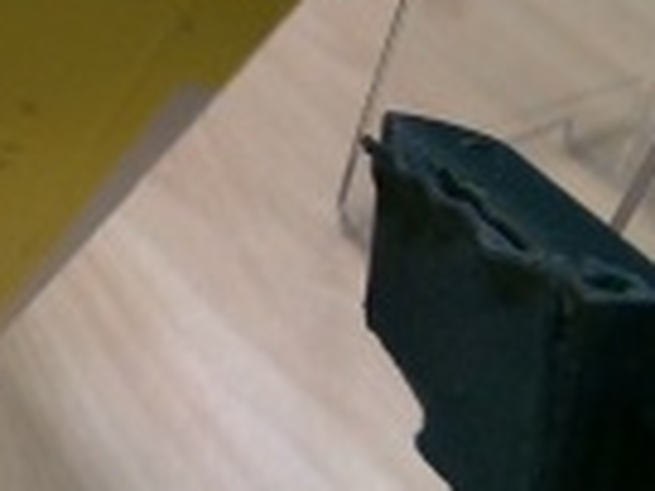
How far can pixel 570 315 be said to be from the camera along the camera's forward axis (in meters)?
0.078

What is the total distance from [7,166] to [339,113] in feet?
0.812

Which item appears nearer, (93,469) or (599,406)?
(599,406)

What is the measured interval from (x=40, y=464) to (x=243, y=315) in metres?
0.076

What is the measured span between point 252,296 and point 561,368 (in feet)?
0.773

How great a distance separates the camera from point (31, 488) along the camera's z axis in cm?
25.0

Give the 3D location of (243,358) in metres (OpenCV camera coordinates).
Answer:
(-0.024, 0.031, 0.294)

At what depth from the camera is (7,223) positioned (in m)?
0.170

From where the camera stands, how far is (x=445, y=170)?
0.094 m

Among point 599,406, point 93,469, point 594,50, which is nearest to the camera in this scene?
point 599,406

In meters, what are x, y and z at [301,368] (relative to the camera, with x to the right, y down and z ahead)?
(-0.008, 0.033, 0.297)

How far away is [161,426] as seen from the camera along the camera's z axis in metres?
0.272

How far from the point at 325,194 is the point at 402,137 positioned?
24.9 cm

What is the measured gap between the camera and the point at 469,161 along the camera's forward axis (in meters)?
0.097

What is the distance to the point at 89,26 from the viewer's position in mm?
114

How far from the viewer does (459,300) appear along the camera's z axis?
0.090 meters

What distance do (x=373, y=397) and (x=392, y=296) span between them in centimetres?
19.7

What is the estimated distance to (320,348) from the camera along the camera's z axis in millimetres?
303

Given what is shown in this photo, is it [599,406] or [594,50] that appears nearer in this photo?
[599,406]

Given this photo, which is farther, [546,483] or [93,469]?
[93,469]

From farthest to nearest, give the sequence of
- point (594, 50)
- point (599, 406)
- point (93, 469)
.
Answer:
point (594, 50), point (93, 469), point (599, 406)

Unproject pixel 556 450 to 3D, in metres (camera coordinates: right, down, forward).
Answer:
(0.015, 0.014, 0.081)

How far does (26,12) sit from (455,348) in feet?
0.181
